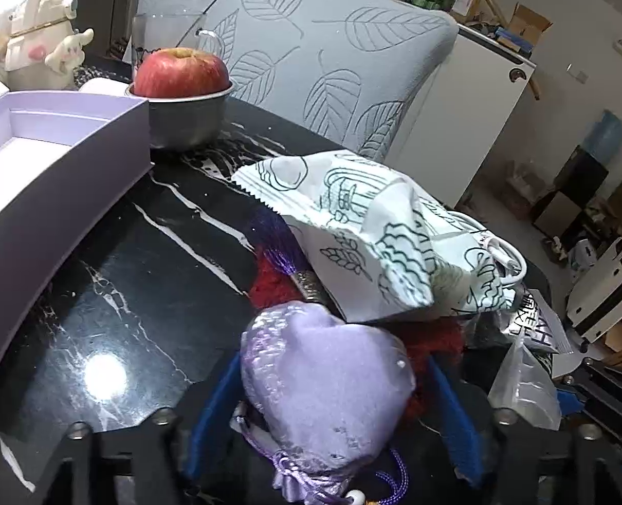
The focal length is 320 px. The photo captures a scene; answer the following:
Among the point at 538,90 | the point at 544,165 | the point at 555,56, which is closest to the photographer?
the point at 538,90

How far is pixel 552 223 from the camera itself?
6.279ft

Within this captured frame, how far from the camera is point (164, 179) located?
8.43 inches

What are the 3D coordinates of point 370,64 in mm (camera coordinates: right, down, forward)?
(79, -263, 379)

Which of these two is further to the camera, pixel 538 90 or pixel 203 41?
pixel 538 90

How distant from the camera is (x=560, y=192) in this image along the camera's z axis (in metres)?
1.780

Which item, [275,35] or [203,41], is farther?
[275,35]

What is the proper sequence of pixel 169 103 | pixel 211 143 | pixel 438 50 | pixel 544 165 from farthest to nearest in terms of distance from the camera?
pixel 544 165
pixel 438 50
pixel 211 143
pixel 169 103

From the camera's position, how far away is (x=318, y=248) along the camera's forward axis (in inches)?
3.71

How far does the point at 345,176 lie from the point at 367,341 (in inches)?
1.81

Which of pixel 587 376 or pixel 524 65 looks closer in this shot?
pixel 587 376

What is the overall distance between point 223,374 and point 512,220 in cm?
240.1

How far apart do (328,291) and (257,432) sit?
0.068 metres

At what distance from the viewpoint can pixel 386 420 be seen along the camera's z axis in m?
0.079

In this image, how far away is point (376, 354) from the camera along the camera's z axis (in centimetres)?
8.2

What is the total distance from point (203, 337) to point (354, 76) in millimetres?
398

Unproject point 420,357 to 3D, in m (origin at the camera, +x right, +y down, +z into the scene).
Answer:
(0.039, 0.038, 0.105)

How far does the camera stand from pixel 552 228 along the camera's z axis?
1.930m

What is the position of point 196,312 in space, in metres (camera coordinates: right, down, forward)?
(-0.058, 0.029, 0.149)

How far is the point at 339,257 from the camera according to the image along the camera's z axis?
89 millimetres

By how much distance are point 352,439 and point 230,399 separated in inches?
1.58

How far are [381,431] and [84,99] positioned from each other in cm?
29.4

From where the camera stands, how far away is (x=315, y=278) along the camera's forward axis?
112mm
